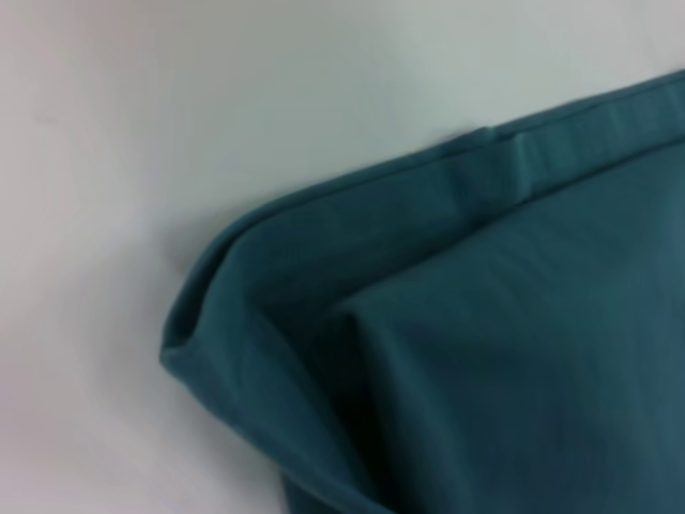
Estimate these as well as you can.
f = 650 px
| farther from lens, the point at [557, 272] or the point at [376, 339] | The point at [557, 272]. |
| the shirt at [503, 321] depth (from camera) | 20.3 centimeters. |
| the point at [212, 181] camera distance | 20.2 centimeters. |
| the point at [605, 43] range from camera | 31.9 centimeters. |
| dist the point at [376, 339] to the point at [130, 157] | 8.9 centimeters. |
